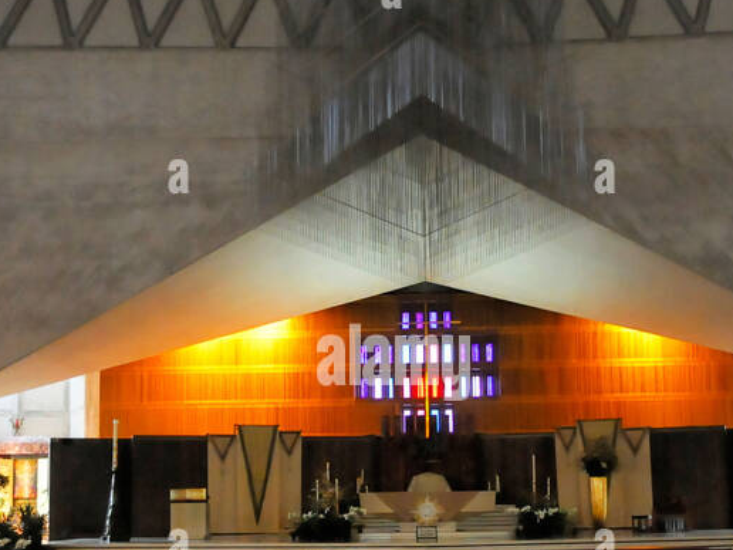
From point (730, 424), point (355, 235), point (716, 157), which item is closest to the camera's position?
point (716, 157)

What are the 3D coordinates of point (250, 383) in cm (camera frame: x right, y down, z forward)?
(-282, 269, 2479)

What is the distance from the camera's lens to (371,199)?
1803cm

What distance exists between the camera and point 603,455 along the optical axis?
18818 mm

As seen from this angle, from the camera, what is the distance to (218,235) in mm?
14642

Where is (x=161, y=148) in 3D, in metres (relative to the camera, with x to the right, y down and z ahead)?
(-2.96, -1.76, 15.22)

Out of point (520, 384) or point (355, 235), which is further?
point (520, 384)

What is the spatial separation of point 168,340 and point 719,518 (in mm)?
12061

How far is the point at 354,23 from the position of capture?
52.4 feet

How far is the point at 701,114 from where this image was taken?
15.0m

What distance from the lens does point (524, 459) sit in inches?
919

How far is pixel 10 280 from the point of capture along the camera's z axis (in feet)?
47.0

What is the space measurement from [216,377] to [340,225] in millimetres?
8908

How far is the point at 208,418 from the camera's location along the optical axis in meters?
24.6

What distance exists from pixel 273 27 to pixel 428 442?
10.5 meters

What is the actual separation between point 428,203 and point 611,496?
21.9 ft

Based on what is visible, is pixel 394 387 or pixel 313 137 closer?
pixel 313 137

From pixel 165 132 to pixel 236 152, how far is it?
1.09m

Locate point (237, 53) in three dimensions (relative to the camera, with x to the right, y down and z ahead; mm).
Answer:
(-1894, -3208, 15815)

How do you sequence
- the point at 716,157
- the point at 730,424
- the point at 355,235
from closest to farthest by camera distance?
the point at 716,157 → the point at 355,235 → the point at 730,424

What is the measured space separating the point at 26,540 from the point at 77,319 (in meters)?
3.40

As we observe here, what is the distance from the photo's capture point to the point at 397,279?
20.8 metres
